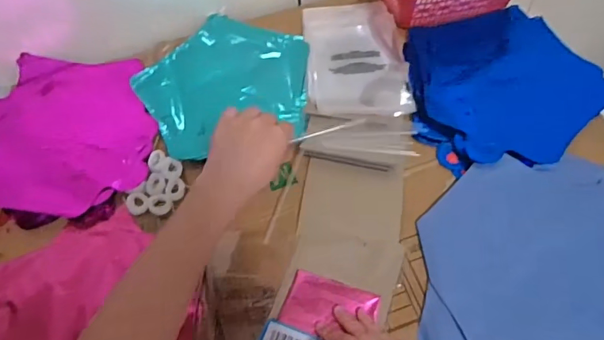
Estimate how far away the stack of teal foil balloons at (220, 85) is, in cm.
61.8
